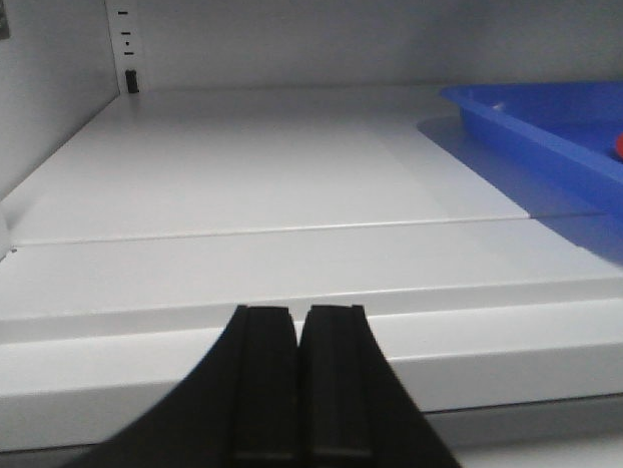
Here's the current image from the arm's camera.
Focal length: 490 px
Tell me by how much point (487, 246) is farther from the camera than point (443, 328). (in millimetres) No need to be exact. By about 41 mm.
